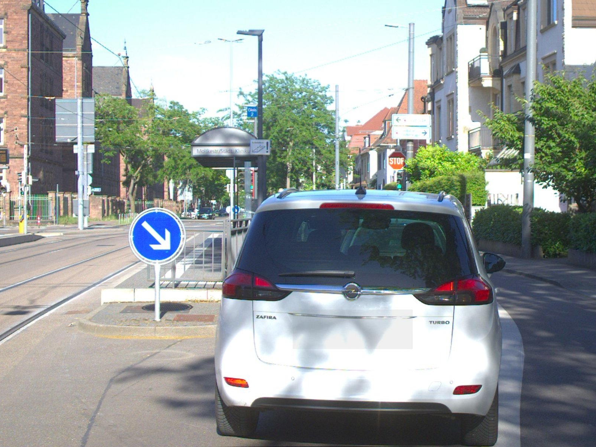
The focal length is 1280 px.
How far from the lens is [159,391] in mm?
10416

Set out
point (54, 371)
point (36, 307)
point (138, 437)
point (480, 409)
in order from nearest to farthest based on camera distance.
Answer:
point (480, 409), point (138, 437), point (54, 371), point (36, 307)

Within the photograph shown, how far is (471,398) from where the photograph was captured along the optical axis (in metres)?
7.43

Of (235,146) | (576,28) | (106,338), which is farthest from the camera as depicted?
(576,28)

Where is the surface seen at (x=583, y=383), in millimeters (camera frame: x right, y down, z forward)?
(2599, 1439, 11562)

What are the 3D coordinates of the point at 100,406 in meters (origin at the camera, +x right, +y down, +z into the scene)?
(-1.50, 1.38, 9.70)

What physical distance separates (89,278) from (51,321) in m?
9.63

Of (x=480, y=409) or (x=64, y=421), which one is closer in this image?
(x=480, y=409)

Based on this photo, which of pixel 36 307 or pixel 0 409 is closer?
pixel 0 409

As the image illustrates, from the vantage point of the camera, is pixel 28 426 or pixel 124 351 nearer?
pixel 28 426

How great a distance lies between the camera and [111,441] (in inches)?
325

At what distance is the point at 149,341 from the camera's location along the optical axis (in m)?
14.0

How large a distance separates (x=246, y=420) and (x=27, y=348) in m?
6.06

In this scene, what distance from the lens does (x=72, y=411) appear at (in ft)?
30.9

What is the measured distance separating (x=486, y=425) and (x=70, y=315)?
10.5 metres

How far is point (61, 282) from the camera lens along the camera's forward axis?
2473 centimetres

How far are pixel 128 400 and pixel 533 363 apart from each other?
15.0 ft

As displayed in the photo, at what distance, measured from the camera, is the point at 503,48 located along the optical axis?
2592 inches

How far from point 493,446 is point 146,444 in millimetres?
2188

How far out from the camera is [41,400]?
10.0 meters

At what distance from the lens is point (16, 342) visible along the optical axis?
14.1 metres

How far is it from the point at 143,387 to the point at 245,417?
265cm

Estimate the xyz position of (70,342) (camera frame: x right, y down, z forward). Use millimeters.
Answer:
(-2568, 1330, 14442)
